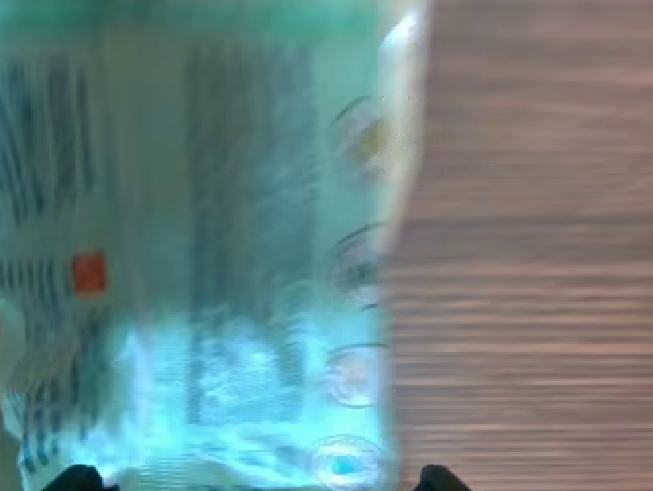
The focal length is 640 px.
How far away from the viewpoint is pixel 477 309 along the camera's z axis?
151 mm

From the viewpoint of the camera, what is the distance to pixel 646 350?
16.1 cm

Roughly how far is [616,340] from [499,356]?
0.092ft

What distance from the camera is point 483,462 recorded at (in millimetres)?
168

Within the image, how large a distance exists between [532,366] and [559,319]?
1.3cm

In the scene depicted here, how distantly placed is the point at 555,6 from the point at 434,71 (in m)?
0.025

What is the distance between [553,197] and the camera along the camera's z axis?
0.143m

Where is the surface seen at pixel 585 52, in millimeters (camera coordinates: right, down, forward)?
(50, -37, 133)

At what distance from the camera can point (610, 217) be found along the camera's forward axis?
0.483ft

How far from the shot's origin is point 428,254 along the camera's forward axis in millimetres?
144

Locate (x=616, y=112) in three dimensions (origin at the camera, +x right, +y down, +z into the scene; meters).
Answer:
(0.058, -0.027, 0.139)

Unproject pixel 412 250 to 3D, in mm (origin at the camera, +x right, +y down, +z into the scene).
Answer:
(18, 1, 143)

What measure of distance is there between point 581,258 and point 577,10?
5.2 cm

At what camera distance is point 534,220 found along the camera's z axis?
0.475ft

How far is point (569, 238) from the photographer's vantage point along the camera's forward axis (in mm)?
148

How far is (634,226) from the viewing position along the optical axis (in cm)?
14.9

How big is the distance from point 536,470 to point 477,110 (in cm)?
9.6

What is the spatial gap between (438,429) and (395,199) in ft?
0.203
